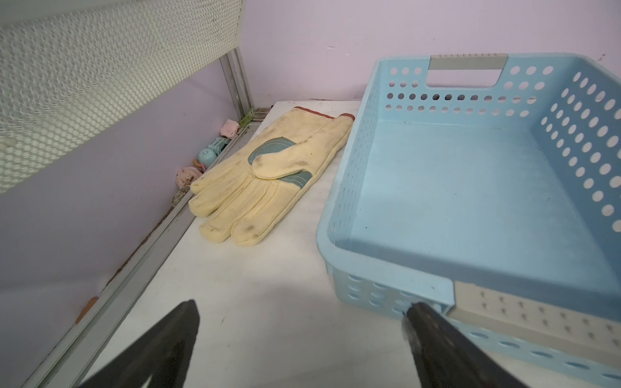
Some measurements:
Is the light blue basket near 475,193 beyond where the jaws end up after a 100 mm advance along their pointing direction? Yes
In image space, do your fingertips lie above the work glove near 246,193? No.
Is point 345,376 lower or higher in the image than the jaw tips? Point 345,376 is lower in the image.
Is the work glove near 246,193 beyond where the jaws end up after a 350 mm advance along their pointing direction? No
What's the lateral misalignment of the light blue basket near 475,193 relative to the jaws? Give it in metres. Approximately 0.180 m right.
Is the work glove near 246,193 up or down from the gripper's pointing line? It's down.
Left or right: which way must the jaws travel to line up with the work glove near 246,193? The work glove near 246,193? left.
